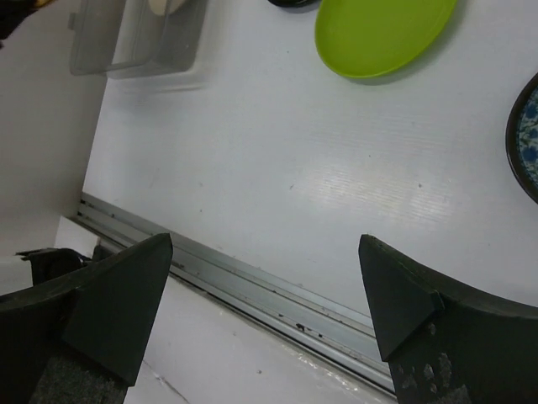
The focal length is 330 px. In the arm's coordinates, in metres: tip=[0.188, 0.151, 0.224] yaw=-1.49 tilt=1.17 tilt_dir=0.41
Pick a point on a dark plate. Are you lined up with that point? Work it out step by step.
Dark plate: pixel (522, 130)
Where the gripper would land if it went straight down: (404, 253)
Gap right in the picture ~ 0.101 m
Gap up in the picture ~ 0.096 m
Picture right, in the arm's axes = (cos(yaw), sin(yaw)) = (cos(-1.49), sin(-1.49)) = (0.081, -0.997)
Picture up, in the arm's axes = (-sin(yaw), cos(yaw)) = (0.997, 0.081)
Move = gap right * picture right + gap up * picture up = 0.101 * (0.081, -0.997) + 0.096 * (0.997, 0.081) = (0.104, -0.093) m
Goal = tip + move = (0.188, 0.151) + (0.104, -0.093) = (0.292, 0.058) m
Length of the move = sqrt(0.104**2 + (-0.093)**2) = 0.140 m
Lined up (within 0.02 m)? 0.140 >= 0.02, so no
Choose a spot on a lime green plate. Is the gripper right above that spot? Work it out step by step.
Lime green plate: pixel (366, 38)
Where the gripper would land if it went straight down: (404, 253)
Gap right in the picture ~ -0.020 m
Gap up in the picture ~ 0.232 m
Picture right, in the arm's axes = (cos(yaw), sin(yaw)) = (cos(-1.49), sin(-1.49)) = (0.081, -0.997)
Picture up, in the arm's axes = (-sin(yaw), cos(yaw)) = (0.997, 0.081)
Move = gap right * picture right + gap up * picture up = -0.020 * (0.081, -0.997) + 0.232 * (0.997, 0.081) = (0.230, 0.039) m
Goal = tip + move = (0.188, 0.151) + (0.230, 0.039) = (0.418, 0.190) m
Length of the move = sqrt(0.230**2 + 0.039**2) = 0.233 m
Lined up (within 0.02 m)? 0.233 >= 0.02, so no
